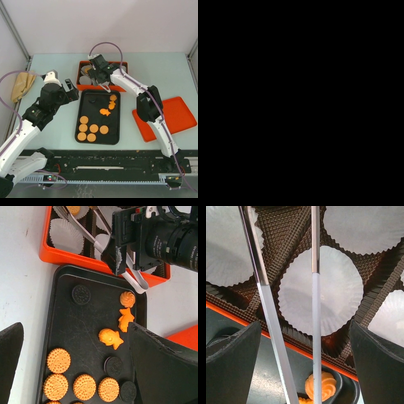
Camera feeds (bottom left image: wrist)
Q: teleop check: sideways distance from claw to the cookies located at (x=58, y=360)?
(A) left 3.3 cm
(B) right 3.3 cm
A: (A)
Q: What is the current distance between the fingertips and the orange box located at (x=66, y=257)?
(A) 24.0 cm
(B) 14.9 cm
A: (A)
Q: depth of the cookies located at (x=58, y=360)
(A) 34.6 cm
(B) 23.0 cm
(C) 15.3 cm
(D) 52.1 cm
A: (A)
